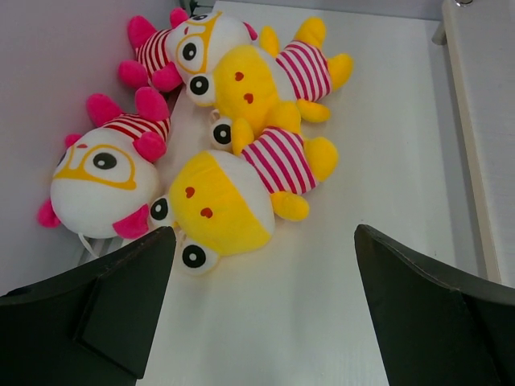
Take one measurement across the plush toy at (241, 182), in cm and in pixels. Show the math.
Actual size ≈ 9.8 cm
Edges: (223, 151), (272, 233)
Size in the image = √((272 - 223)² + (233 - 151)²) = 96 px
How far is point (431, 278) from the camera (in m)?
0.08
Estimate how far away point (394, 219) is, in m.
0.37
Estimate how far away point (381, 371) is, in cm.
29.4
